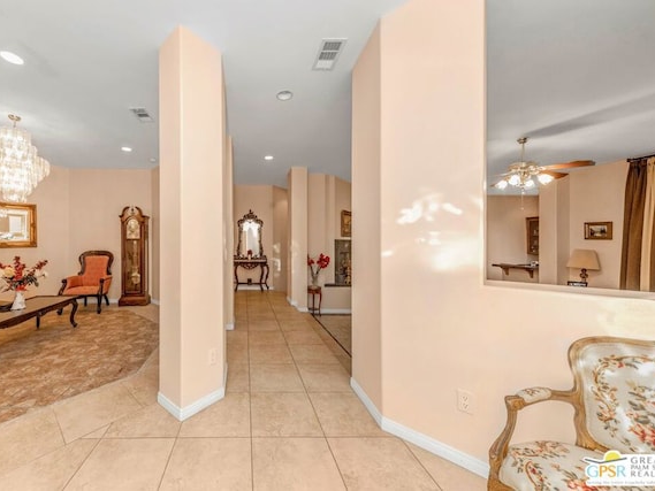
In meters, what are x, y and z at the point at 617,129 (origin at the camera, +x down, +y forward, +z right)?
(-1.53, 3.79, 3.81)

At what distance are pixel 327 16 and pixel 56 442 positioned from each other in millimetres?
3448

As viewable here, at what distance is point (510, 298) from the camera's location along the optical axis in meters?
1.60

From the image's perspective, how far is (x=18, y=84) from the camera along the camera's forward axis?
2749 mm

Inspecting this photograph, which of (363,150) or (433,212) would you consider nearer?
(433,212)

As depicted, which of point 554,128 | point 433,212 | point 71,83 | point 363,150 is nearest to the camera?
point 433,212

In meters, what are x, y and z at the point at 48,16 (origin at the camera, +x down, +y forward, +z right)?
(-1.63, 1.95, -1.98)

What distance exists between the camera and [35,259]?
539 centimetres

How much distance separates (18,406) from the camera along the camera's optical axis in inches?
86.0

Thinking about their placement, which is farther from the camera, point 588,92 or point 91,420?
point 588,92

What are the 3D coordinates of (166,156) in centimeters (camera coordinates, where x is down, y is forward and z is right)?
(-70, 219, -128)

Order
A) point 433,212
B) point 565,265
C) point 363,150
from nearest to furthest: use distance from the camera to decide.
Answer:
1. point 433,212
2. point 363,150
3. point 565,265

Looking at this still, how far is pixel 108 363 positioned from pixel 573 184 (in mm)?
7773

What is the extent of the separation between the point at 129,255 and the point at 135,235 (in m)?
0.45

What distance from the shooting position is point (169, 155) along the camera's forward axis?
2155 mm

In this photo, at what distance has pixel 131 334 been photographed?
395 centimetres

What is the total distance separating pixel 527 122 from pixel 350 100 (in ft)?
7.99

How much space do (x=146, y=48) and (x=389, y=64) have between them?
198 cm

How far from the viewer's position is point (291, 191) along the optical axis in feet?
19.1

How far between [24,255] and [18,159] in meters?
3.02

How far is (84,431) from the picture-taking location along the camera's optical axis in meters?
1.92

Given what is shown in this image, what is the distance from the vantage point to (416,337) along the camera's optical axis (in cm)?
189

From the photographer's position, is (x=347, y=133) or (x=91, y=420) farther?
(x=347, y=133)
